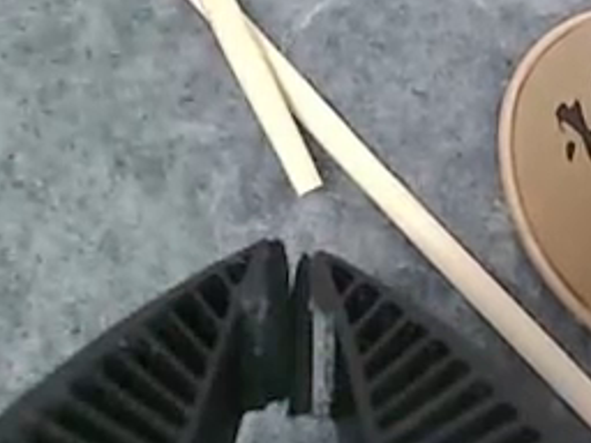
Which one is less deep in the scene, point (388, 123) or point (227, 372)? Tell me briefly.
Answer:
Pretty sure it's point (227, 372).
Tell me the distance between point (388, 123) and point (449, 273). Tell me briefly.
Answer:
It comes to 2.8 centimetres.
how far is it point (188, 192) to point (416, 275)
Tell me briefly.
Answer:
I'd say 4.1 centimetres.
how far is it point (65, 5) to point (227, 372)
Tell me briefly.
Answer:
It comes to 8.5 centimetres.
